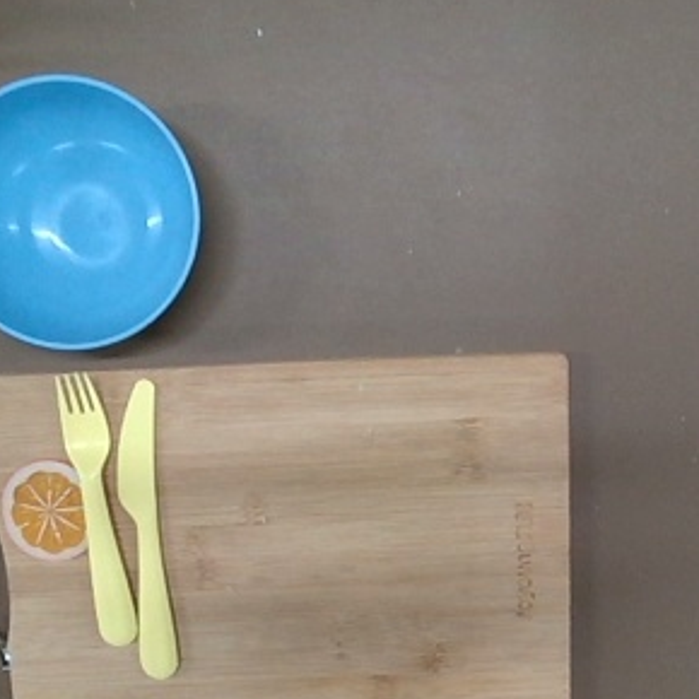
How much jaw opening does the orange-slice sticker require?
I'd put it at 0.047 m.
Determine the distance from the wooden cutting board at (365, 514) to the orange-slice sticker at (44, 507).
That's roughly 0.183 m.
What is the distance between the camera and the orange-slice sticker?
Approximately 0.533 m.
